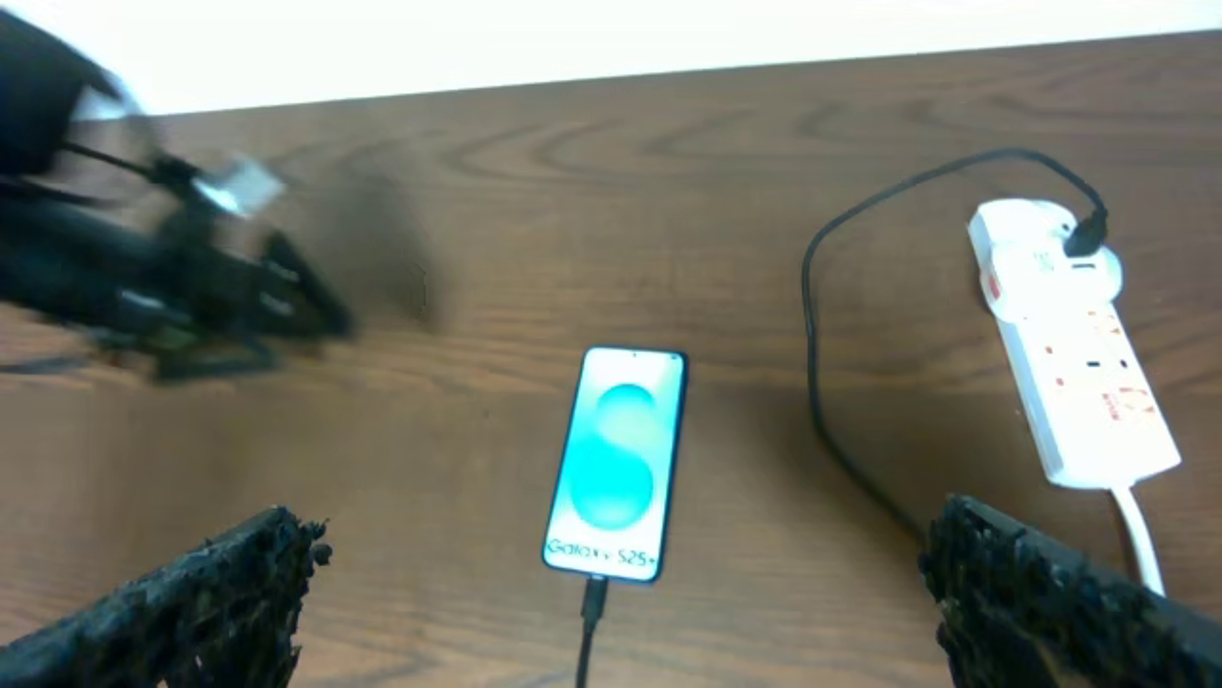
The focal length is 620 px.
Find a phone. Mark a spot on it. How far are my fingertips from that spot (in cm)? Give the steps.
Where the fingertips would meet: pixel (603, 569), depth: about 9.5 cm
Phone: pixel (604, 541), depth: about 39.1 cm
Forward = object depth - fingertip depth = 39.1 - 9.5 = 29.6 cm
Right of the fingertips: about 0.0 cm
Down from the fingertips: about 9.2 cm
Total distance = sqrt(forward^2 + right^2 + down^2) = sqrt(29.6^2 + 0.0^2 + 9.2^2) = 31.0 cm
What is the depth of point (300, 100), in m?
0.661
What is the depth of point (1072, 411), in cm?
36.3
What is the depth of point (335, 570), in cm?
41.7
